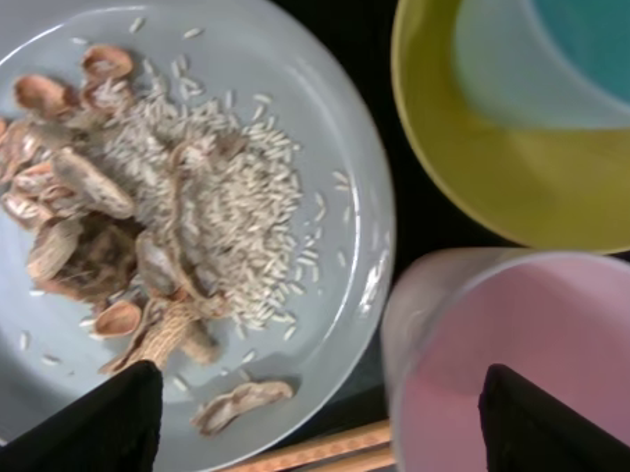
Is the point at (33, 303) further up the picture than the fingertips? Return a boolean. true
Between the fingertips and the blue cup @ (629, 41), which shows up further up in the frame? the blue cup @ (629, 41)
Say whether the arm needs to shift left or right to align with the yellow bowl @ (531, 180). right
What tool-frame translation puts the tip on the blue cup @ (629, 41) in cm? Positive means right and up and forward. 11.0, 6.3, 10.0
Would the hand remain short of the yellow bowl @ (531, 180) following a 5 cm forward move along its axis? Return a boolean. true
